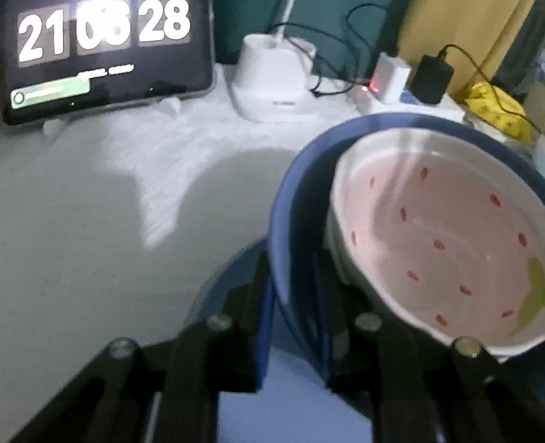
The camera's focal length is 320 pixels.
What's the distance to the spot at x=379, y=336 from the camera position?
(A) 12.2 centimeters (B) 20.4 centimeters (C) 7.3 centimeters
C

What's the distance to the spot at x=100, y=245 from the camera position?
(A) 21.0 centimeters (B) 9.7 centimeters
A

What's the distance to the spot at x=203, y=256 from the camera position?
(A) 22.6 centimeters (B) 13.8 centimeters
A

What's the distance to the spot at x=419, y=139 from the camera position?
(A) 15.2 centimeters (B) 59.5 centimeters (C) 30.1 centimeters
A

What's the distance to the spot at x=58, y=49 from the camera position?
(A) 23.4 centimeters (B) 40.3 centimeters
A

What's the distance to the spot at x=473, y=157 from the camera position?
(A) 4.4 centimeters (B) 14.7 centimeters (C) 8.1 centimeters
B

